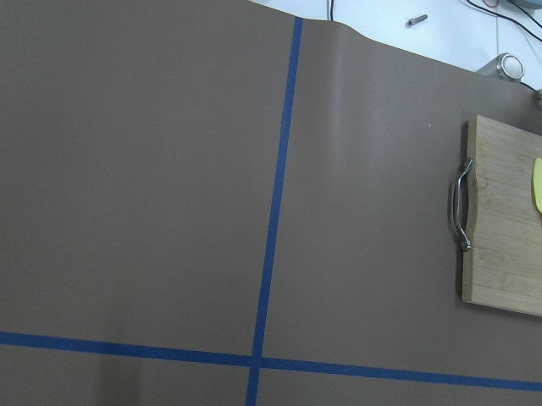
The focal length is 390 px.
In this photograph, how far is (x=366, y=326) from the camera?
0.42 meters

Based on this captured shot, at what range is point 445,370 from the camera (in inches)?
17.25

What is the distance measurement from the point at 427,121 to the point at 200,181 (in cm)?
29.9

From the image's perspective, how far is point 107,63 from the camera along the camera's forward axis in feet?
1.32

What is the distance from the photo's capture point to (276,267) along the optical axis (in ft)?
1.34

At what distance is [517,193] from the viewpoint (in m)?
0.50

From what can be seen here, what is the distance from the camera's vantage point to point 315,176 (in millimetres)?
442

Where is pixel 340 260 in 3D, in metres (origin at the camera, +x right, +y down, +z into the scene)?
(0.076, 0.061, 0.430)

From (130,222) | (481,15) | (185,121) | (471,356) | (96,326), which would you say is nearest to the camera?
(96,326)

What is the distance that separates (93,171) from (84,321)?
0.14m

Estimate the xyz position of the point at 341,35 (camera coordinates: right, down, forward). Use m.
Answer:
(0.087, -0.210, 0.488)

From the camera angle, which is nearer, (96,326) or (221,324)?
(96,326)

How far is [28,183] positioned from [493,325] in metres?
0.52

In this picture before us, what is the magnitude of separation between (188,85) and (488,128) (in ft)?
1.24

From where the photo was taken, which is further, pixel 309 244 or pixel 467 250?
pixel 467 250

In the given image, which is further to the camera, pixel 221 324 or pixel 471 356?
pixel 471 356

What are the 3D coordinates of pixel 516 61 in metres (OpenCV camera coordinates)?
(0.405, -0.239, 0.649)

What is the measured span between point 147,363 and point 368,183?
0.30 m

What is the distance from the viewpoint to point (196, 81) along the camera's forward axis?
1.395ft

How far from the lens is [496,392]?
0.45 meters

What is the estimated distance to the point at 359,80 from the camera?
19.03 inches

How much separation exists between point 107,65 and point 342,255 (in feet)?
1.04

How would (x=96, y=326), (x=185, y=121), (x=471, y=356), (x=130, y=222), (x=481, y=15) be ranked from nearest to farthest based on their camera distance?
(x=96, y=326)
(x=130, y=222)
(x=185, y=121)
(x=471, y=356)
(x=481, y=15)
